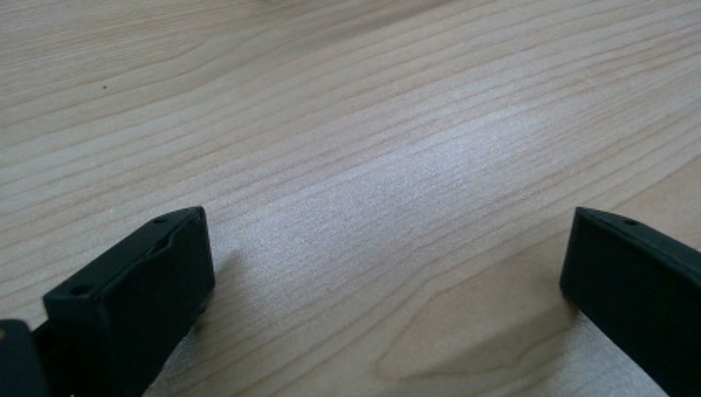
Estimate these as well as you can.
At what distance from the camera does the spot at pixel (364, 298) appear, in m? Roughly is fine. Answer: 0.10
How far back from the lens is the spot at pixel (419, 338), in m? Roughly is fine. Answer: 0.09
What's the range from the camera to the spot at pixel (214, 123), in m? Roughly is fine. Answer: 0.12
